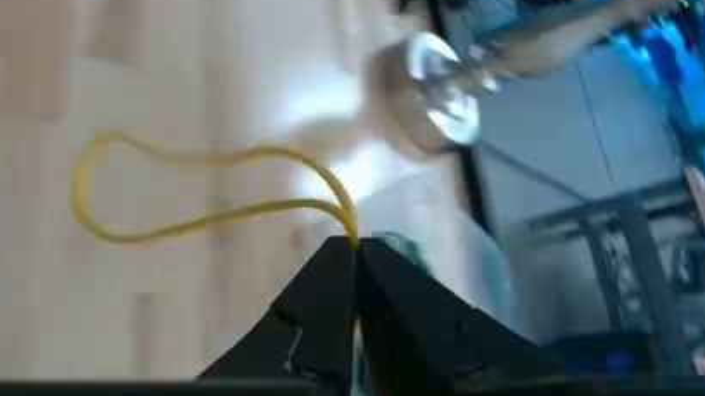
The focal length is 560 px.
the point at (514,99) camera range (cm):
352.6
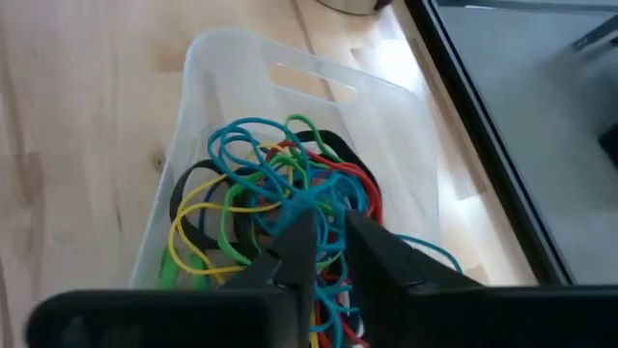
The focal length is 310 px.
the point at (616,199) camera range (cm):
181.1
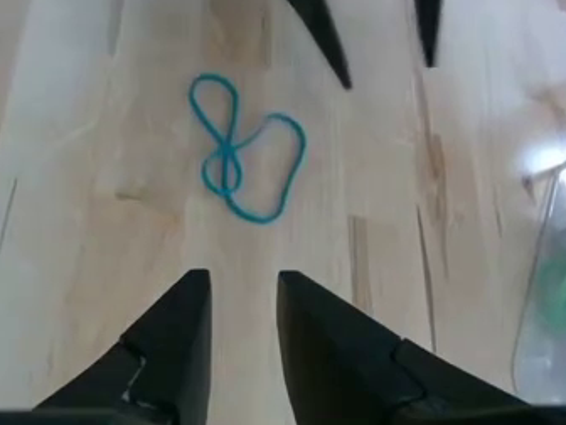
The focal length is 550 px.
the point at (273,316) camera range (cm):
25.6
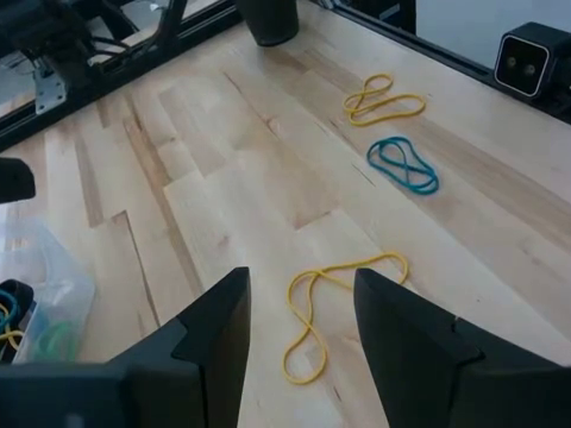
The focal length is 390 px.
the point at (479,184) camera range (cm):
30.2
